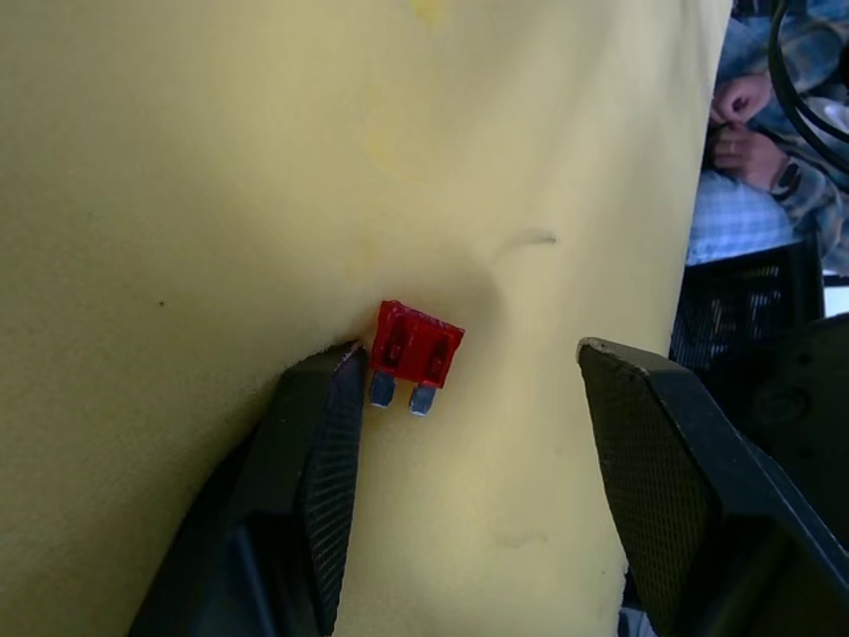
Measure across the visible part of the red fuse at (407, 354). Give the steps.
Real size ≈ 1.8 cm
Edge pixels: (388, 405), (424, 314)
Apparent size = √((424 − 388)² + (405 − 314)²) = 98 px
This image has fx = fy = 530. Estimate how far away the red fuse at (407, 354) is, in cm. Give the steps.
Depth = focal length × real size ÷ apparent size = 530 × 1.8 ÷ 98 = 9.7 cm
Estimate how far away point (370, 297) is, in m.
0.096
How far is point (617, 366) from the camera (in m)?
0.080
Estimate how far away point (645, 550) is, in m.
0.073
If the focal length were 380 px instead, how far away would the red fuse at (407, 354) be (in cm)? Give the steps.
Depth = focal length × real size ÷ apparent size = 380 × 1.8 ÷ 98 = 7.0 cm
